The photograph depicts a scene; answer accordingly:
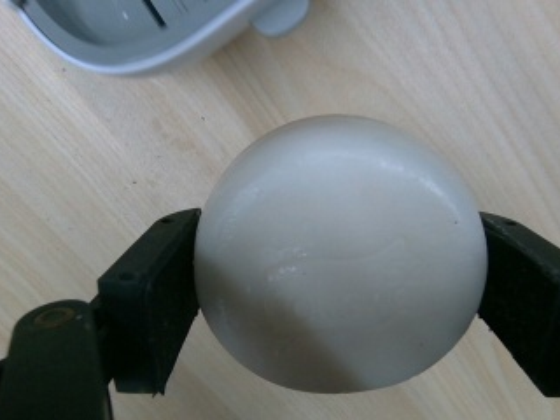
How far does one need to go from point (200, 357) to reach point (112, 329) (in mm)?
148

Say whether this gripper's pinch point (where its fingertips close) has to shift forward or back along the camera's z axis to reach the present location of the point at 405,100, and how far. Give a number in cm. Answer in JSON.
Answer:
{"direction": "forward", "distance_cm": 5.4}

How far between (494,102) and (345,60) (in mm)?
70

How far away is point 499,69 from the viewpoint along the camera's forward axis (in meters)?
0.161

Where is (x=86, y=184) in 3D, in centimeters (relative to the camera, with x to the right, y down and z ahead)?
(-8.9, -1.2, 17.9)

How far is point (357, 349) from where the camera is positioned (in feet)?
0.263

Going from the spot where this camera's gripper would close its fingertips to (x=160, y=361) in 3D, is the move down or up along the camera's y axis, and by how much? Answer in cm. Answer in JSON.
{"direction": "down", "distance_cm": 2.2}

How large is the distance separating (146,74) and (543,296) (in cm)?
11.4

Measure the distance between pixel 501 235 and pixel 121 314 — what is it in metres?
0.078

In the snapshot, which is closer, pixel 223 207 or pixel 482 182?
pixel 223 207

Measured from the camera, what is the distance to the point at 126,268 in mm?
71

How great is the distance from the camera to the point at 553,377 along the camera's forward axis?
68mm

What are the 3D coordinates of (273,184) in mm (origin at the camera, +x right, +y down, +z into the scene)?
(-1, -5, 73)

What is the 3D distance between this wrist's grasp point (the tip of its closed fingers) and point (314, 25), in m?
0.096

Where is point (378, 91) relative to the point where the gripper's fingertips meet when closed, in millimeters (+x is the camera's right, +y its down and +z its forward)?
(29, -58, 53)

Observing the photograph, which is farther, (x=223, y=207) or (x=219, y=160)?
(x=219, y=160)

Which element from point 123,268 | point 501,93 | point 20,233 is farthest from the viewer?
point 20,233

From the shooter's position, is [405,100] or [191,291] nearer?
[191,291]

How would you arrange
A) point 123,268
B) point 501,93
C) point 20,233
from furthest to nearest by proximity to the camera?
point 20,233, point 501,93, point 123,268

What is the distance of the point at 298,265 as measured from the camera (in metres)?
0.076

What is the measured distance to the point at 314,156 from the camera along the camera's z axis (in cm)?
7.2

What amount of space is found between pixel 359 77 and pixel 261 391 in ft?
0.557

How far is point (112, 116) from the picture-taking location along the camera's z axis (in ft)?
0.560

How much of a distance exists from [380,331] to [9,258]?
18.8 cm

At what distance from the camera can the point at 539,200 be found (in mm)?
178

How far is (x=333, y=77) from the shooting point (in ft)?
0.538

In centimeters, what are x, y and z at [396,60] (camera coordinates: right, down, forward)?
(5.0, -6.5, 16.1)
